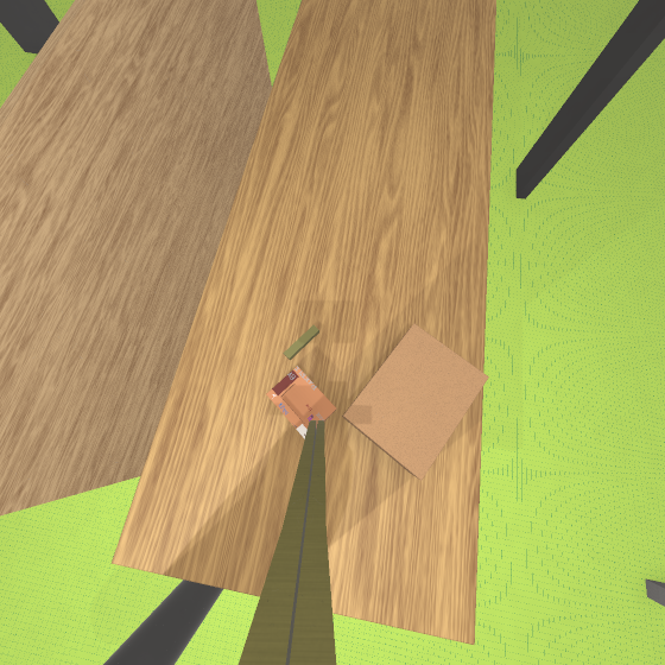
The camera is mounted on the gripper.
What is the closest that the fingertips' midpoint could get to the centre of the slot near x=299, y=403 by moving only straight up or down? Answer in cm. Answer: 5.1 cm.
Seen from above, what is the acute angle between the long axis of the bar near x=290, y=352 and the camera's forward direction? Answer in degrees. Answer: 45°.
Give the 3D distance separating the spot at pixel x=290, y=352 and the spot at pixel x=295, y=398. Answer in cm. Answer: 9.0 cm.
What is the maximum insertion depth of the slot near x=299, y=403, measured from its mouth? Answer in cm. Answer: 0.7 cm.
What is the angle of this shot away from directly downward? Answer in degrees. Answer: 17°.
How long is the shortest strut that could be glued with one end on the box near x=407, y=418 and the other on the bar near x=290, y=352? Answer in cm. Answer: 12.4 cm.
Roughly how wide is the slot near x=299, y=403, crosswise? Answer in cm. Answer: 3.0 cm.
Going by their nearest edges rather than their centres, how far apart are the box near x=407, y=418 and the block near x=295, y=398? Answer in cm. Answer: 1.4 cm.
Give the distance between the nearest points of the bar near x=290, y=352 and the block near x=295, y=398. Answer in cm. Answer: 2.8 cm.
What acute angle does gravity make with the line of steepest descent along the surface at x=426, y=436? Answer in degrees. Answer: 90°.
